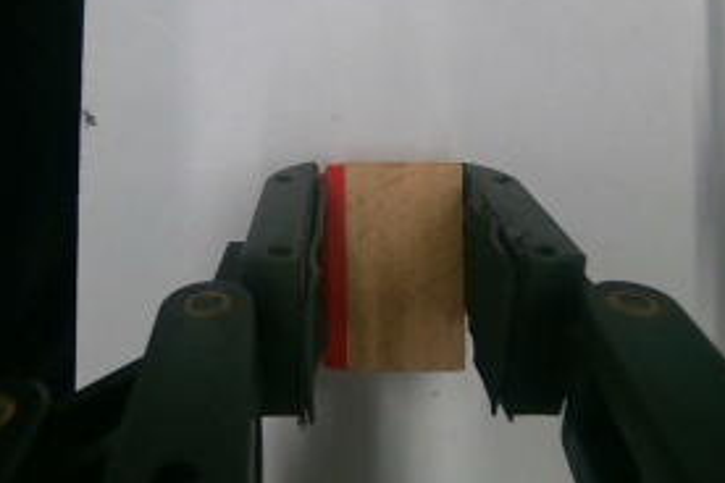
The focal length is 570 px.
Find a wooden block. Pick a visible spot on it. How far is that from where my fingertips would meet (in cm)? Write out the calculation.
Where the fingertips would meet: at (385, 206), depth ≈ 11.2 cm
Wooden block: at (392, 271), depth ≈ 8.3 cm
Forward = object depth - fingertip depth = 8.3 - 11.2 = -2.9 cm
Right of the fingertips ≈ -0.1 cm
Down from the fingertips ≈ 0.8 cm
Distance = √(forward² + right² + down²) = √((-2.9)² + (-0.1)² + 0.8²) = 3.0 cm
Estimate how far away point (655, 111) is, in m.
0.114
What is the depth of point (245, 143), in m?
0.113
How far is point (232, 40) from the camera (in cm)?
11.3
